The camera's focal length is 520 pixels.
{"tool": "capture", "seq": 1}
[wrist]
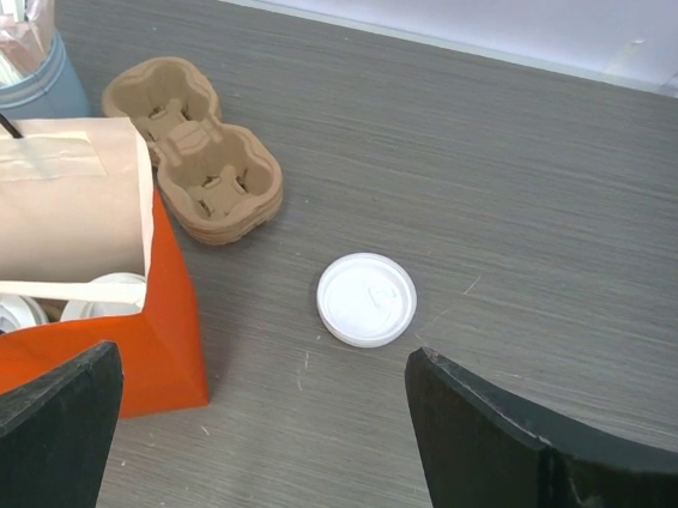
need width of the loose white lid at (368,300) A grasp on the loose white lid at (368,300) requires a jaw opening of about 9.5 cm.
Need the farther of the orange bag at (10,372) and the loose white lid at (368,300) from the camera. Of the orange bag at (10,372) and the loose white lid at (368,300), the one sitting further away is the loose white lid.
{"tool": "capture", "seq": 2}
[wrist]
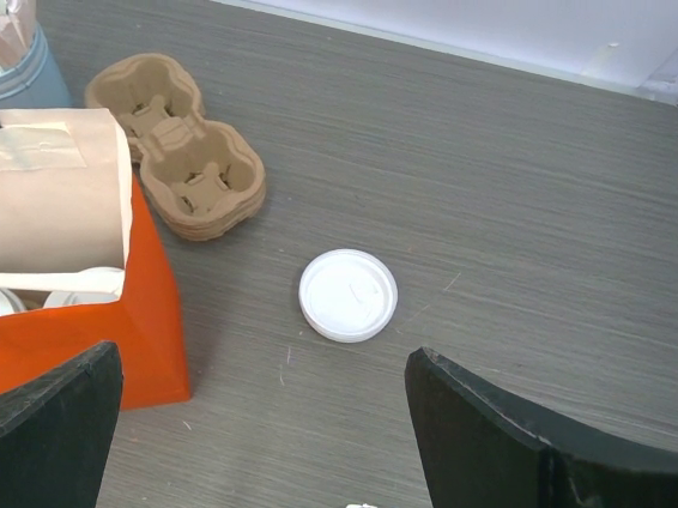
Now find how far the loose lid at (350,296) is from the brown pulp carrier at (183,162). Going straight from the brown pulp carrier at (183,162) to the loose lid at (350,296) covers 21.1 cm.
